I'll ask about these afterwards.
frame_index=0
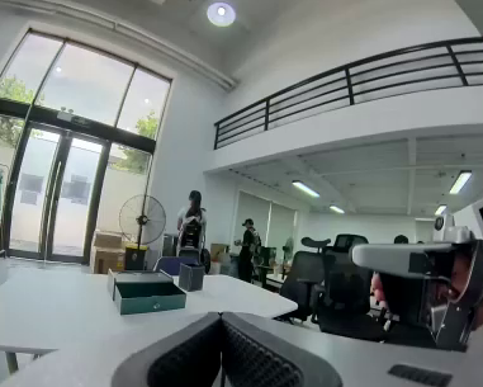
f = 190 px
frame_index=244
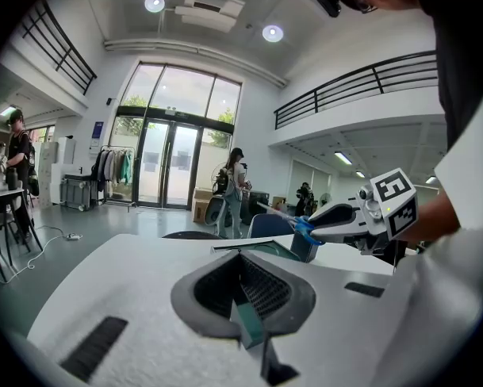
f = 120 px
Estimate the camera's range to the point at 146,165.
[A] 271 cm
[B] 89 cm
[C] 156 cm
A

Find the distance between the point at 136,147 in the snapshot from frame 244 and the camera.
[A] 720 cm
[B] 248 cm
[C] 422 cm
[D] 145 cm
B

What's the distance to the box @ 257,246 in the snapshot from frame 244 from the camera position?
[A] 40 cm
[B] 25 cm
A

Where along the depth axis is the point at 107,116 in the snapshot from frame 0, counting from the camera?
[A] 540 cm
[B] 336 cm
B

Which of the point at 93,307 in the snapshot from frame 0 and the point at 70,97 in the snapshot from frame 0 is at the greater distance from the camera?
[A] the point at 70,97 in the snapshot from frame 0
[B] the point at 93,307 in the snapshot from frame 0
A

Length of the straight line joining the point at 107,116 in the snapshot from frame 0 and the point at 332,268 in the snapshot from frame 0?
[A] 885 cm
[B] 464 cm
B

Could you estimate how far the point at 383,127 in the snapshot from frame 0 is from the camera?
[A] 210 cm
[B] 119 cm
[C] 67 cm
A

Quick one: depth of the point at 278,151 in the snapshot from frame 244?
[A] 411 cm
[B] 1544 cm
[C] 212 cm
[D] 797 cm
A

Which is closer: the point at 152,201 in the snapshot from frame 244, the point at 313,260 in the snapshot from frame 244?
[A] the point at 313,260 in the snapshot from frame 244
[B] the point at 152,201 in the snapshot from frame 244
A

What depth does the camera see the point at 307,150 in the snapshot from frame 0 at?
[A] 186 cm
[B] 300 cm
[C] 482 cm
B

